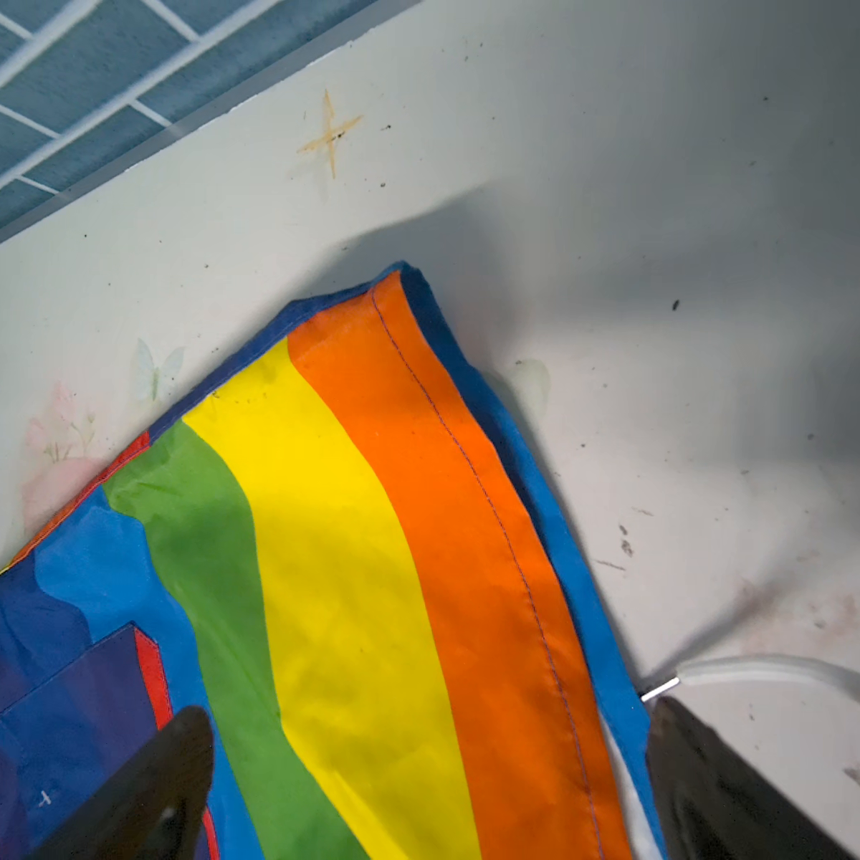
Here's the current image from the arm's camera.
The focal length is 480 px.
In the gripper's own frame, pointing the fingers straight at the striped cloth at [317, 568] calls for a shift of 3.9 cm to the left and 4.0 cm down.
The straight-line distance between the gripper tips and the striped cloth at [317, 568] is 10.7 cm.
